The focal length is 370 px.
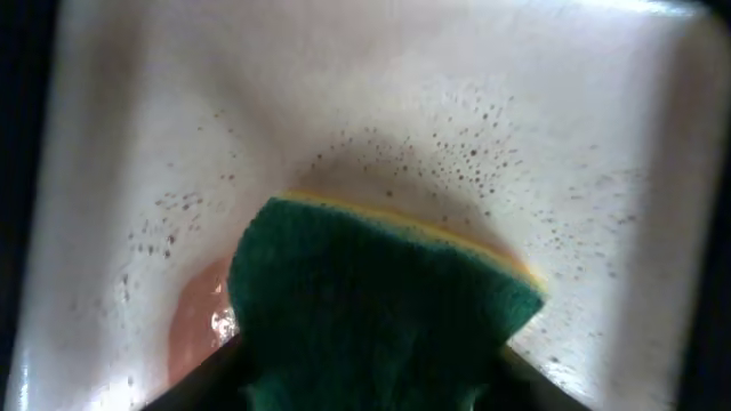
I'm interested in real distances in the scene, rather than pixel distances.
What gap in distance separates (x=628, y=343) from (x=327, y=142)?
0.10 m

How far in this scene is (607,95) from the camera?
0.10 m

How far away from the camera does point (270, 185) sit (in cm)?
9.8

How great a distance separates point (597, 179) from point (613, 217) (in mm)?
11

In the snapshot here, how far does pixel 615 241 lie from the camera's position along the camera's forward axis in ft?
0.33

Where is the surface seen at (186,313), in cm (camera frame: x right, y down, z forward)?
(-4.8, 2.9, 9.8)

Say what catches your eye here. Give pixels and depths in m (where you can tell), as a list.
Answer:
- sponge [377, 308]
- small pinkish tray [548, 148]: 0.098 m

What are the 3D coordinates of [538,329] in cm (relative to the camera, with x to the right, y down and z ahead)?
(4.7, 3.4, 10.1)

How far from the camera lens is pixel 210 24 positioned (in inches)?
3.69

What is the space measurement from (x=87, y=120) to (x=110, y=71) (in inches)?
0.55

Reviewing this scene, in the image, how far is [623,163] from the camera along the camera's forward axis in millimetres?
99

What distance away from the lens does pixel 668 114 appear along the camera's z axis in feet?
0.32

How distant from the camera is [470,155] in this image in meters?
0.10

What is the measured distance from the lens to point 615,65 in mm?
97

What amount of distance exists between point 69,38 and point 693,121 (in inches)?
6.45
